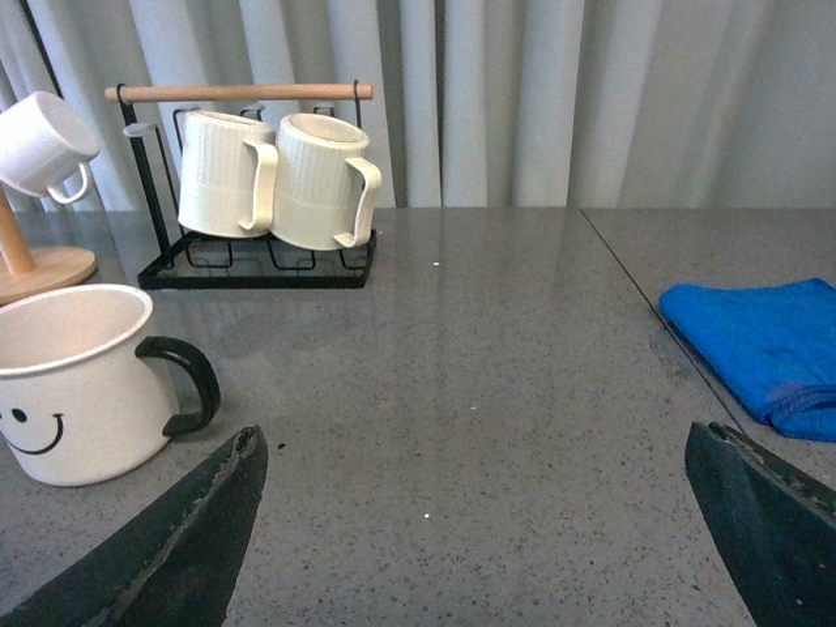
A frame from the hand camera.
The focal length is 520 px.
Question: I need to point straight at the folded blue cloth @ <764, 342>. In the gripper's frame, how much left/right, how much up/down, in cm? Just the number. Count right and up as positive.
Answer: +24.4, -13.4

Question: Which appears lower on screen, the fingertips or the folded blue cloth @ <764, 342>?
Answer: the fingertips

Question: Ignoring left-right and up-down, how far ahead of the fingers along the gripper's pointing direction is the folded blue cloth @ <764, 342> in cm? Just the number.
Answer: 24.3

